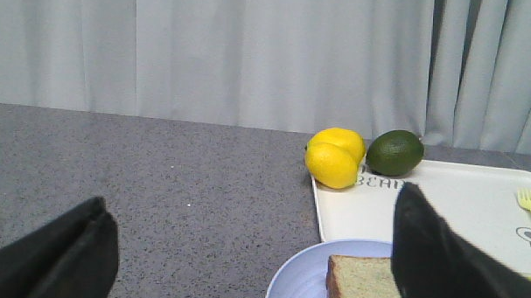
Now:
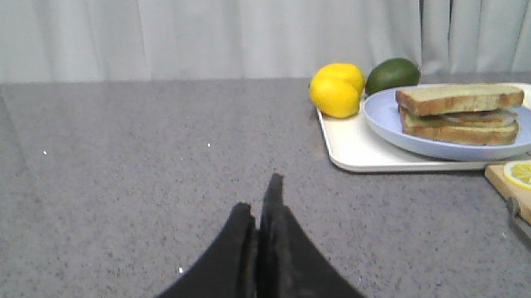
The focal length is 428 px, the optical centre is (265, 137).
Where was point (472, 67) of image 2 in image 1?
[476, 144]
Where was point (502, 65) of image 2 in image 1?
[507, 145]
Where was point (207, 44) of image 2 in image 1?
[203, 86]
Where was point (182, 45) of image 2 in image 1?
[176, 84]
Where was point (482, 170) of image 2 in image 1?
hidden
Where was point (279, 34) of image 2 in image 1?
[280, 86]
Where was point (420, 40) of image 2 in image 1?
[425, 111]
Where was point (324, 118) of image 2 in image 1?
[317, 187]
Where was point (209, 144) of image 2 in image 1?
[189, 204]
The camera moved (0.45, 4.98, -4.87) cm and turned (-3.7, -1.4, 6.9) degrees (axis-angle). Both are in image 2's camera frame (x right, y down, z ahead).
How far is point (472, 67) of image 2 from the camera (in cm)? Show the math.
In image 1: (476, 144)
Lens distortion: small
Without the rotation = (476, 144) rotated by (3.7, 1.4, -6.9) degrees = (487, 90)
Disparity in y = 90 - 67 = 23 px
Pixels from centre = 90 - 137 = -47 px
Depth = (focal length * move down - pixels from centre * move ahead) / disparity = (428 * 4.98 - (-47) * (-4.87)) / 23 = (2131.44 - 228.89) / 23 = 1902.55 / 23 = 82.7 cm
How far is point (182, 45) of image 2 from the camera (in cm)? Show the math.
In image 1: (176, 84)
Lens distortion: small
Without the rotation = (176, 84) rotated by (3.7, 1.4, -6.9) degrees = (179, 67)
Disparity in y = 67 - 45 = 22 px
Pixels from centre = 67 - 137 = -70 px
Depth = (focal length * move down - pixels from centre * move ahead) / disparity = (428 * 4.98 - (-70) * (-4.87)) / 22 = (2131.44 - 340.9) / 22 = 1790.54 / 22 = 81.4 cm
